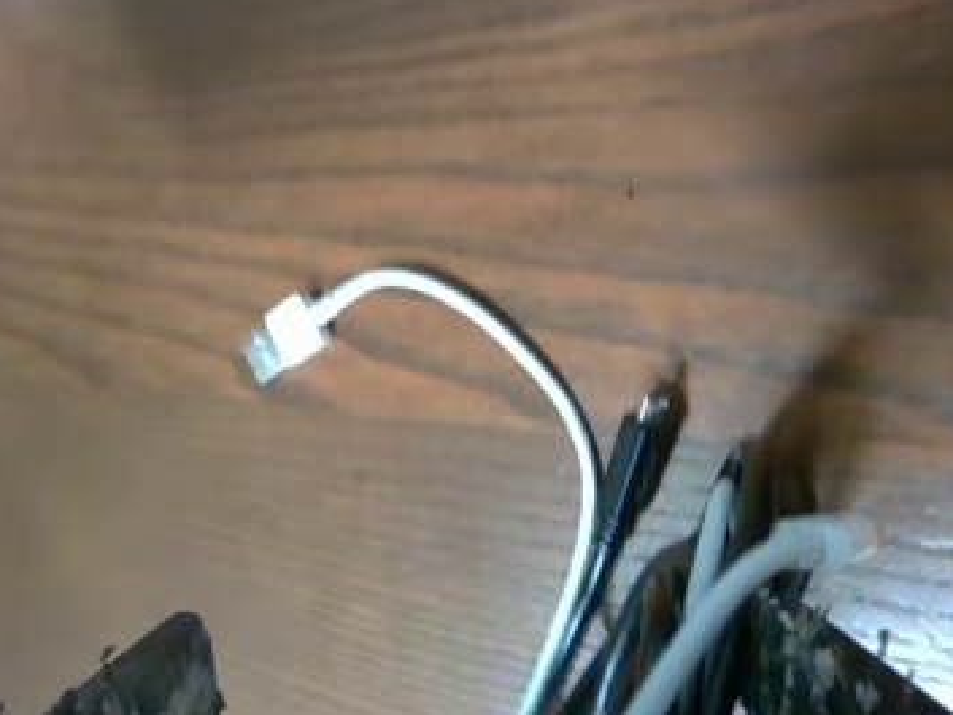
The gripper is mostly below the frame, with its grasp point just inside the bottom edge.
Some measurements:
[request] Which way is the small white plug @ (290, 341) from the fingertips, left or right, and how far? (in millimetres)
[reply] 47 millimetres left
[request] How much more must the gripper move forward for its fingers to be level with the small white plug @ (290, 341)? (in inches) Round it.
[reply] about 6 inches
